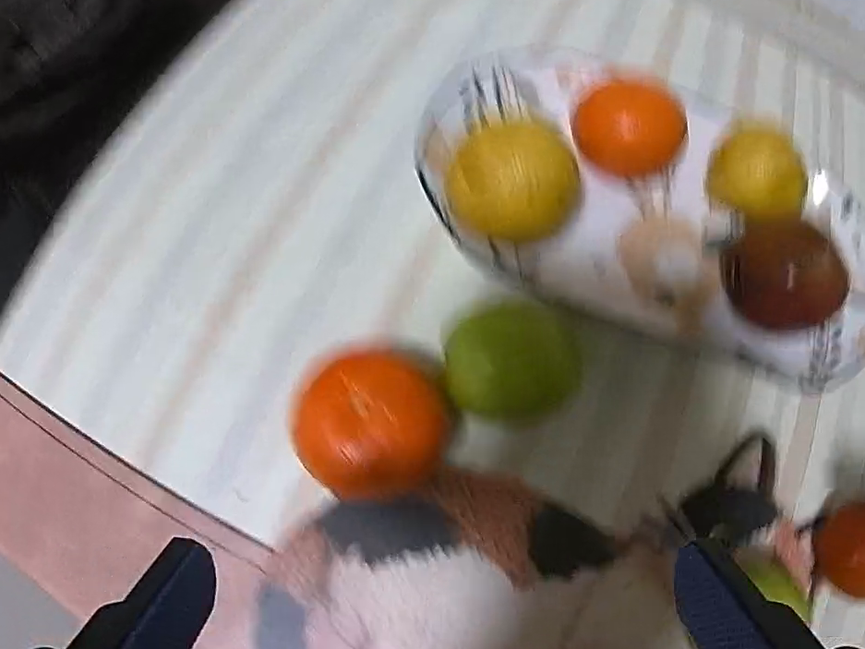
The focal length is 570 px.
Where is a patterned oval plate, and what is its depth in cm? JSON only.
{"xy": [845, 342], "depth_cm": 25.6}
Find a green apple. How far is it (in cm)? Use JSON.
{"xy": [510, 360], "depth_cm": 21.8}
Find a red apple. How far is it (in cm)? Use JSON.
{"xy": [789, 274], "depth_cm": 22.1}
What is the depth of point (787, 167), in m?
0.241
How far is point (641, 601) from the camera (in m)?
0.241
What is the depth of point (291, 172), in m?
0.297
